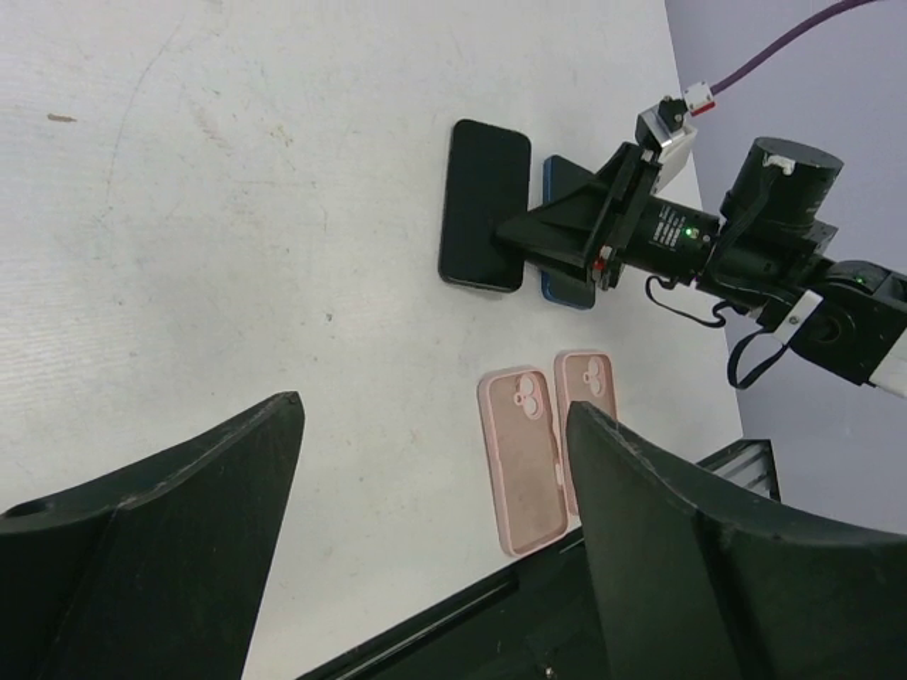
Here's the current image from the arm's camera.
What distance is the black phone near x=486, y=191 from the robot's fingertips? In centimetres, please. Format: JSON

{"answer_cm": 36.1}

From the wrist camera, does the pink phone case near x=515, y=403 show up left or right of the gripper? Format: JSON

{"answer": "right"}

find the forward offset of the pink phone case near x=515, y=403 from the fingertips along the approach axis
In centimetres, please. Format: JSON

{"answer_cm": 18.6}

